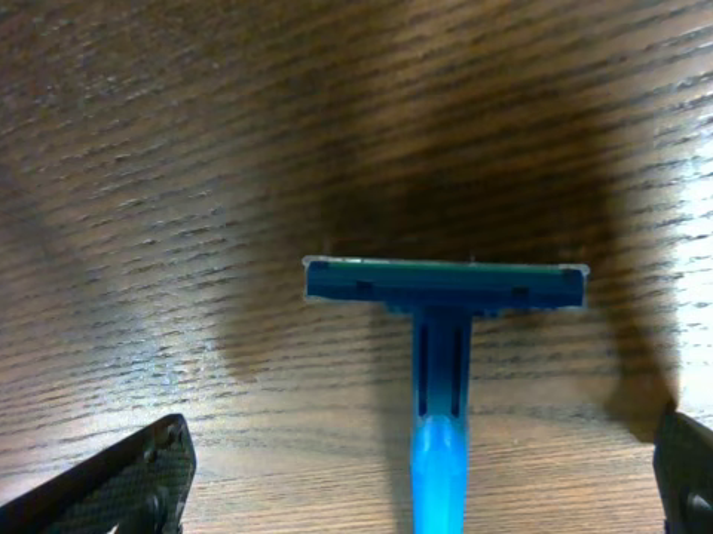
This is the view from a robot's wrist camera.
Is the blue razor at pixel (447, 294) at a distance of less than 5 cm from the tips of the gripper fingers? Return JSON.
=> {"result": true}
